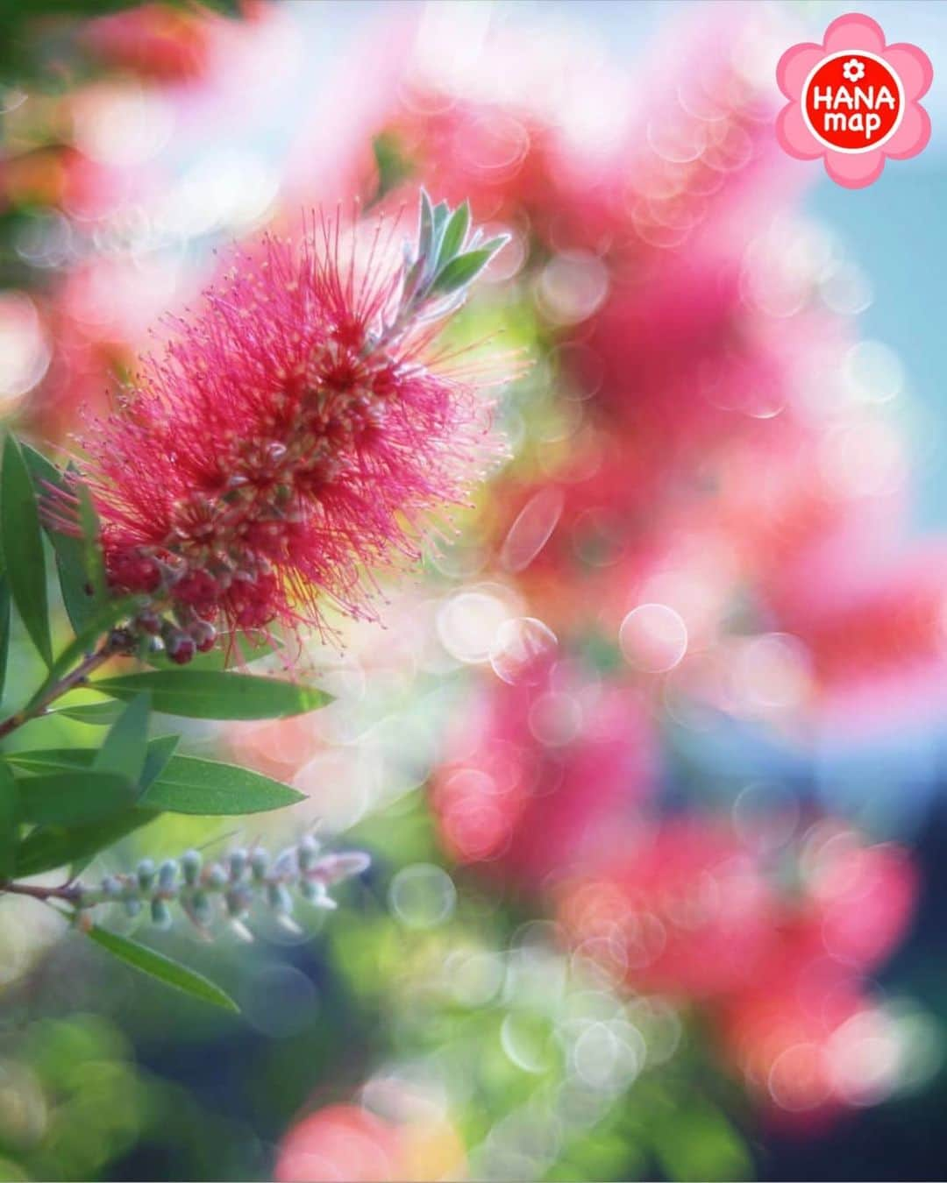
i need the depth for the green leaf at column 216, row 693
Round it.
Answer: Approximately 44 centimeters.
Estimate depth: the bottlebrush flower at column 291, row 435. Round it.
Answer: Estimated at 42 centimeters.
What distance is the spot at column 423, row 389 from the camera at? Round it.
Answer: Approximately 44 centimeters.
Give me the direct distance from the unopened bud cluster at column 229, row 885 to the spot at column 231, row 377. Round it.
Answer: Around 10 centimeters.
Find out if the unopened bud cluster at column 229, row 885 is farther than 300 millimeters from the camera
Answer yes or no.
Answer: yes
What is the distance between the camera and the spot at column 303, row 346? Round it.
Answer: 44 centimeters, roughly.
